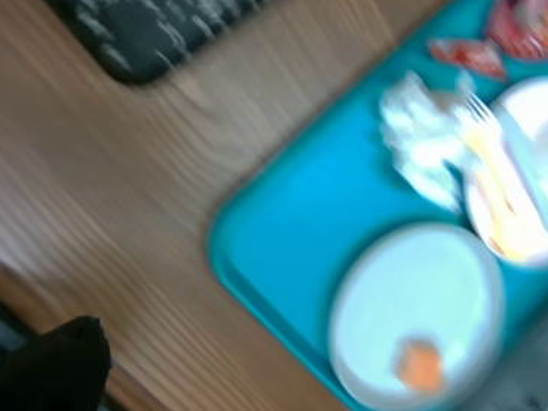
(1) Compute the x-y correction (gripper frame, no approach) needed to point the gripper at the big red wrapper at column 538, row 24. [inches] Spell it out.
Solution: Seven inches to the right, then zero inches up
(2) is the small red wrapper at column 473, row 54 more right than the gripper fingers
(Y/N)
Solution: Y
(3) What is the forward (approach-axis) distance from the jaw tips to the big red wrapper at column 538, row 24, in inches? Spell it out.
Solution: Fifteen inches
